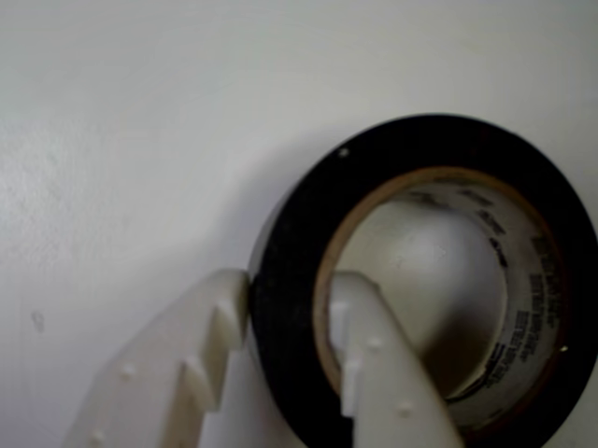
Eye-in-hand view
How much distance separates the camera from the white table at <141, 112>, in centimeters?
14 cm.
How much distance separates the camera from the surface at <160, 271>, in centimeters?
13 cm.
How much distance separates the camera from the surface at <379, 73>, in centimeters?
15 cm.
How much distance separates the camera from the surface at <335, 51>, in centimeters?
15 cm.
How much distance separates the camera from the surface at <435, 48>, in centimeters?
15 cm.
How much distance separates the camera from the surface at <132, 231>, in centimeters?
13 cm.
